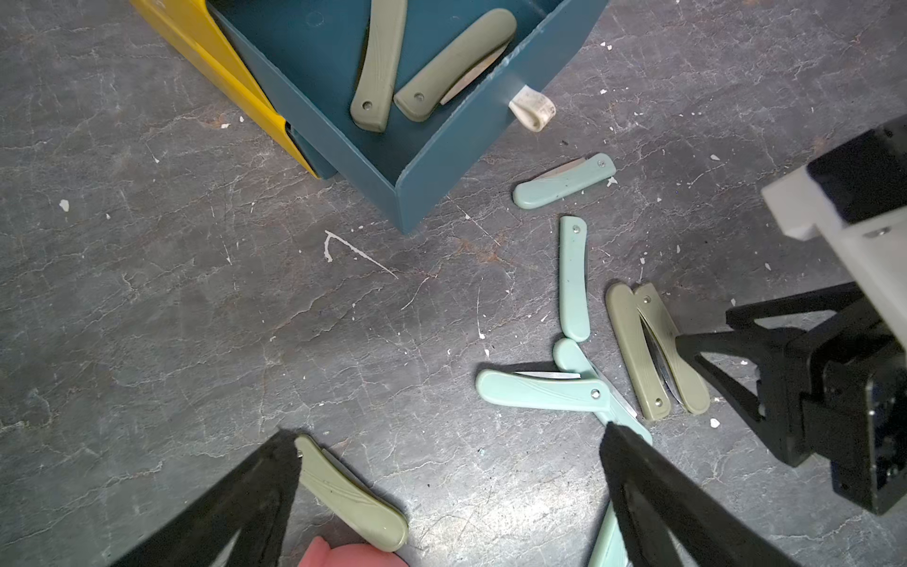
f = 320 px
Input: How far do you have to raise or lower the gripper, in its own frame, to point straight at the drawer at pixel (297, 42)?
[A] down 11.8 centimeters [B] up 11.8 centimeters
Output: B
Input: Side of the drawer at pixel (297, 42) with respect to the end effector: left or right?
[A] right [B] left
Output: B
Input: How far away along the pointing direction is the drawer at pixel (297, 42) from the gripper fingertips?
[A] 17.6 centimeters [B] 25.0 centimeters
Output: A
